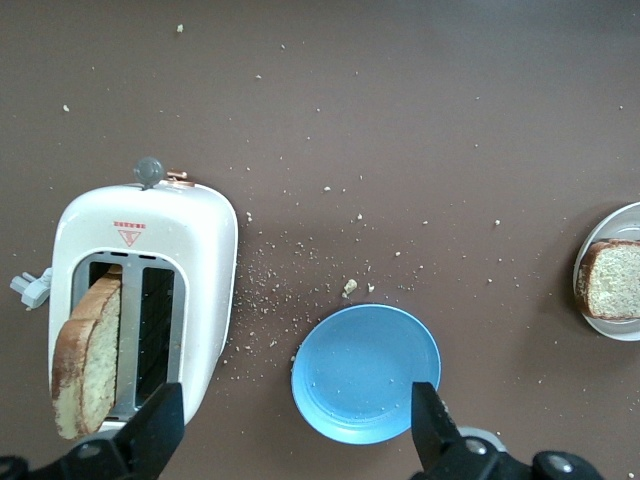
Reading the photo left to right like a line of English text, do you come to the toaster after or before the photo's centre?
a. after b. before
b
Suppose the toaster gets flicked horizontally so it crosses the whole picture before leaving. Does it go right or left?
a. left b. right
b
